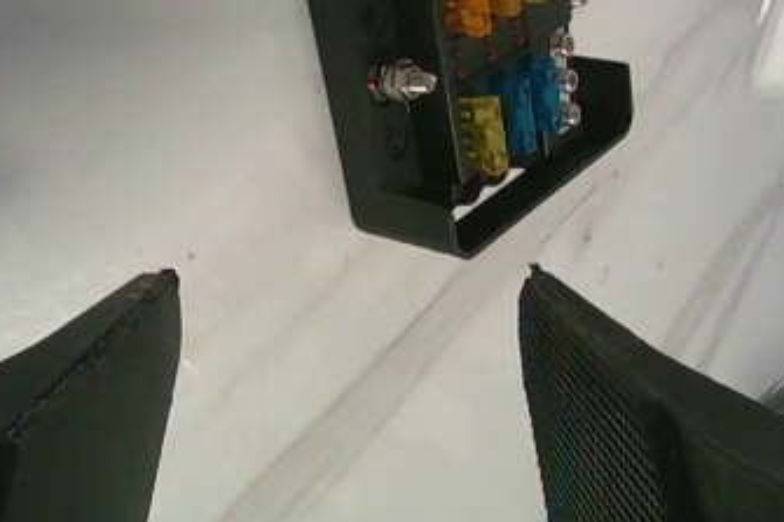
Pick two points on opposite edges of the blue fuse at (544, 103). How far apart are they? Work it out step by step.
Physical size: about 1.9 cm
Endpoints: (544, 57), (544, 132)
Apparent size = 132 - 57 = 75 px
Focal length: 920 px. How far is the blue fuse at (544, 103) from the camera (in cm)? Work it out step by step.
Depth = focal length * physical size / apparent size = 920 * 1.9 / 75 = 23.3 cm
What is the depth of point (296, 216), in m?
0.221
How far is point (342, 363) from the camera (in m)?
0.241
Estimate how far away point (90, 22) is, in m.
0.174
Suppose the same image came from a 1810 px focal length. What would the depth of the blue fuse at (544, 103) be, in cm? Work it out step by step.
Depth = focal length * physical size / apparent size = 1810 * 1.9 / 75 = 45.9 cm
